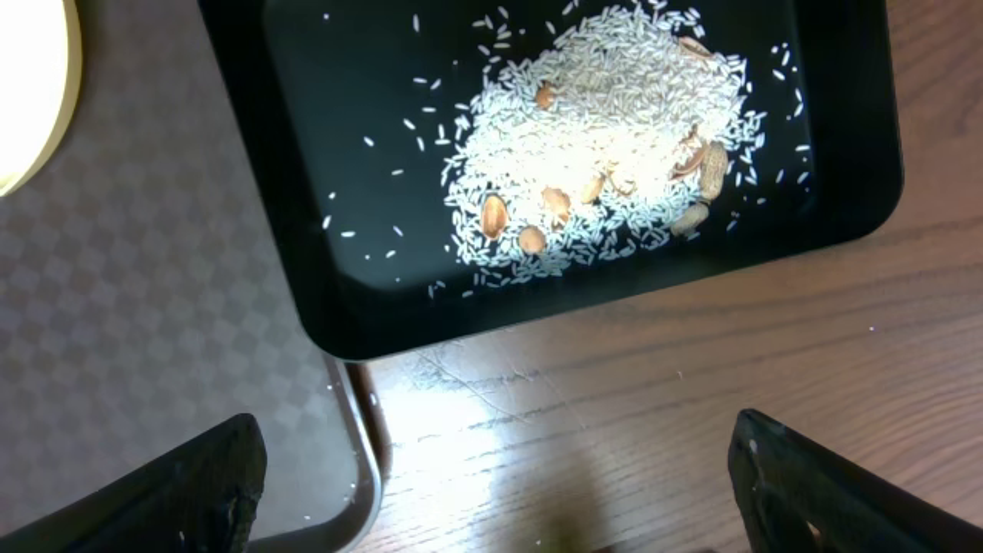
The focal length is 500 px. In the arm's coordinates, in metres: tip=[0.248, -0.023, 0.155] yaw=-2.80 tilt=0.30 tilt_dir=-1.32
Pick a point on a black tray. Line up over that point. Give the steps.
Black tray: at (307, 231)
Going straight down, the gripper lands at: (480, 304)
Gap right in the picture ≈ -0.084 m
Gap up in the picture ≈ 0.036 m
Picture right, in the arm's axes = (cos(yaw), sin(yaw)) = (cos(-2.80), sin(-2.80)) = (-0.942, -0.335)
Picture up, in the arm's axes = (-sin(yaw), cos(yaw)) = (0.335, -0.942)
Move = gap right × picture right + gap up × picture up = -0.084 × (-0.942, -0.335) + 0.036 × (0.335, -0.942) = (0.091, -0.006) m
Goal = tip + move = (0.248, -0.023) + (0.091, -0.006) = (0.339, -0.029) m
Length of the move = √(0.091² + (-0.006)²) = 0.091 m
Lined up before moving (within 0.02 m)? 0.091 ≥ 0.02, so no
